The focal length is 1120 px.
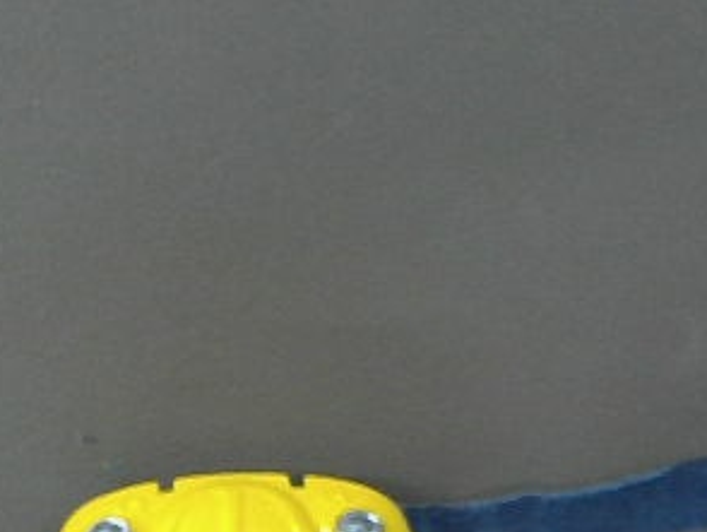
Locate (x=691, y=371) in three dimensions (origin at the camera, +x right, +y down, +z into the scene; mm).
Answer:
(47, 15, 168)

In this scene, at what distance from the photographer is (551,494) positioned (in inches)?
6.56

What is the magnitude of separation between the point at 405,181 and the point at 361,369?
0.027 metres

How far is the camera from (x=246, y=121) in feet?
0.523

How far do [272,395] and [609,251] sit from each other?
5.2 centimetres

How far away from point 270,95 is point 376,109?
15 millimetres

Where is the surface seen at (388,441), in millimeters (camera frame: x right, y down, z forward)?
(5, 25, 164)

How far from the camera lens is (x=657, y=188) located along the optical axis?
0.544 feet

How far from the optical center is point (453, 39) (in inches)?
6.36

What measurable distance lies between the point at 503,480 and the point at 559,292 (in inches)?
1.09

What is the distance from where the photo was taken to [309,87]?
0.525ft

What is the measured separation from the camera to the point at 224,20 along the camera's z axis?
158 millimetres

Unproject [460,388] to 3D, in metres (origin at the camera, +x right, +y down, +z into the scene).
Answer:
(0.015, 0.017, 0.165)

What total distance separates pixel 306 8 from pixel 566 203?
0.046m

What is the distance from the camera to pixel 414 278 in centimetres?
16.3

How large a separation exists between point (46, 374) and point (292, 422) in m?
0.036

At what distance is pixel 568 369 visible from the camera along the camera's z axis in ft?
0.544

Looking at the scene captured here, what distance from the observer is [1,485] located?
0.521 feet
